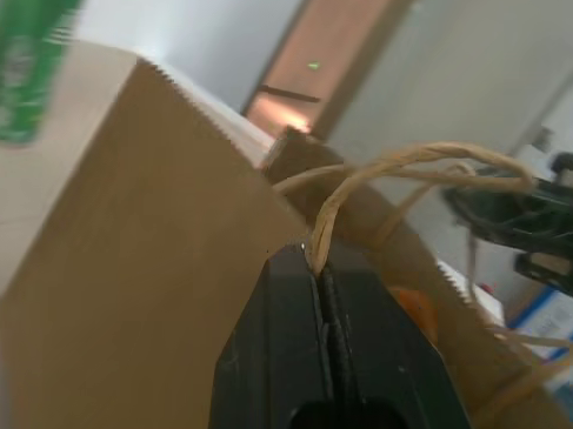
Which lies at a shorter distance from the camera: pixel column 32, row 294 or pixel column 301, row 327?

pixel column 301, row 327

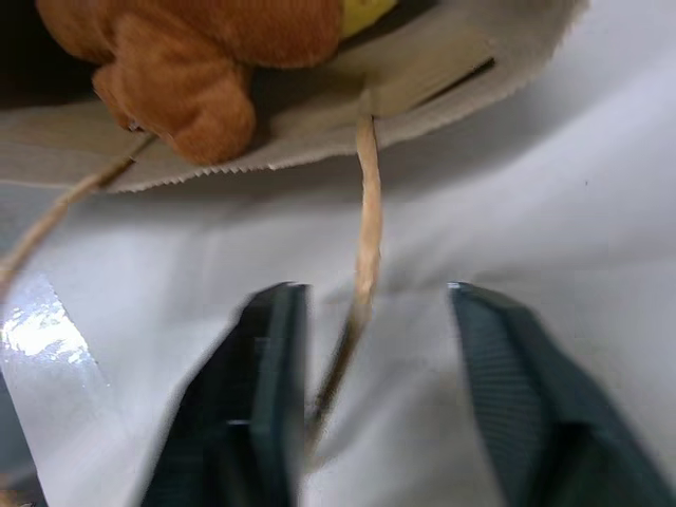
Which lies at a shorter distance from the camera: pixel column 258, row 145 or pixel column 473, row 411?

pixel column 473, row 411

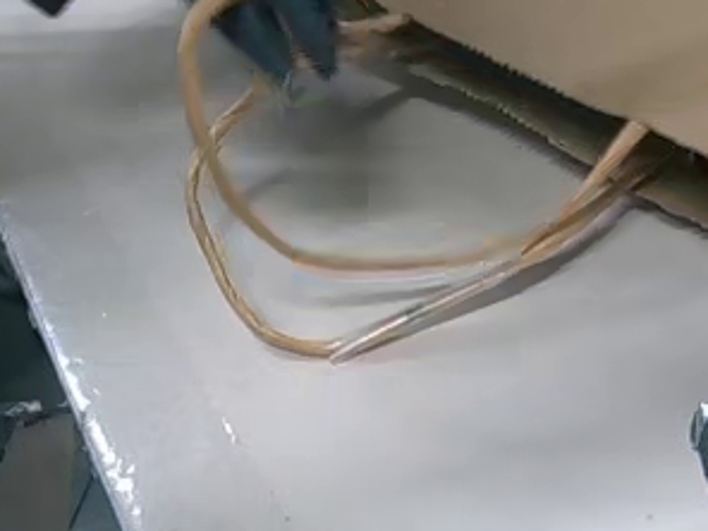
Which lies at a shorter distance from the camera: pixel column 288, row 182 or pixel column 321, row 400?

pixel column 321, row 400

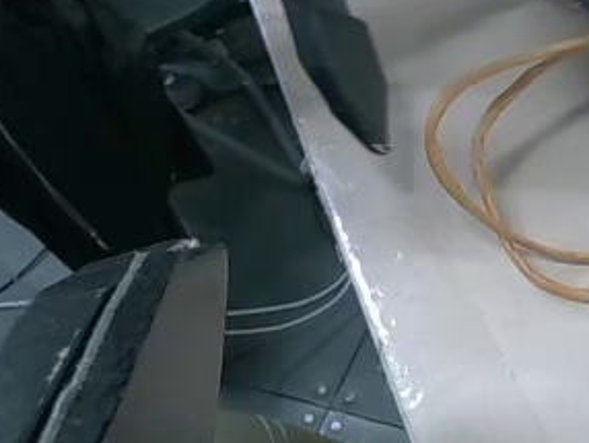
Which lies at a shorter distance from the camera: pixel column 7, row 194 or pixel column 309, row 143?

pixel column 309, row 143

